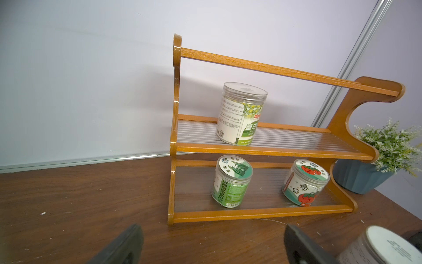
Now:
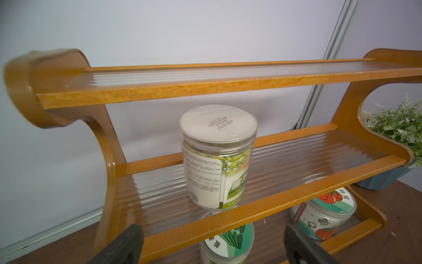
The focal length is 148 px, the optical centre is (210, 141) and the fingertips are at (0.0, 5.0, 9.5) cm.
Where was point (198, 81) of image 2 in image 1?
[242, 60]
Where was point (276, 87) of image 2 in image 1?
[280, 74]
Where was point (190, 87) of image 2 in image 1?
[238, 62]
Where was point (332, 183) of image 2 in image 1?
[312, 152]
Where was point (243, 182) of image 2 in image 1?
[253, 129]
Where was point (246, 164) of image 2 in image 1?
[258, 116]
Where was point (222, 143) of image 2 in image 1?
[247, 94]
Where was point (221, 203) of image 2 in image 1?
[237, 139]
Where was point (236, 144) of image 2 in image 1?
[254, 97]
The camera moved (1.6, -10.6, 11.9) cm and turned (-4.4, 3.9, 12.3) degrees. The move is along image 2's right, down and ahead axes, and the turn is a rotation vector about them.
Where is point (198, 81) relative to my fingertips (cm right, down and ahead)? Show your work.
Match in image 1: (242, 60)
Lens distortion: small, but non-square pixels can throw off triangulation
Depth ≈ 12.0 cm
Right of the camera ≈ -1.0 cm
Down from the camera ≈ -4.6 cm
From the fingertips = (right, down, depth) − fingertips = (-1.0, -4.6, 12.0) − (0.0, 5.0, 9.5) = (-1.0, -9.6, 2.5) cm
Would closing now pinch that exact spot? no
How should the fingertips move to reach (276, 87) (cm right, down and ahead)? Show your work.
Match in image 1: (280, 74)
Lens distortion: small, but non-square pixels can throw off triangulation
Depth ≈ 14.3 cm
Right of the camera ≈ 6.4 cm
Down from the camera ≈ -5.0 cm
From the fingertips = (right, down, depth) − fingertips = (6.4, -5.0, 14.3) − (0.0, 5.0, 9.5) = (6.4, -10.0, 4.8) cm
Would closing now pinch that exact spot? no
